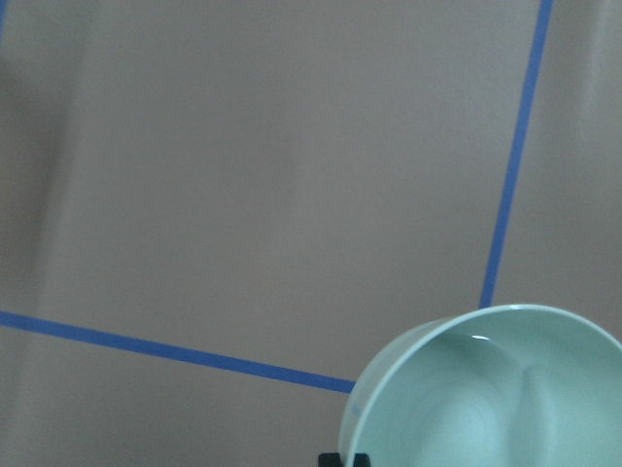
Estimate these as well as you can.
Prompt: Say the depth of the spot at (542, 22). Use millimeters.
Response: 373 mm

Prompt: Find the distance between the spot at (365, 277) and the camera. Use millimeters.
Response: 357 mm

Prompt: What is the distance between the camera and the spot at (28, 57) (millimeters)?
Response: 319 mm

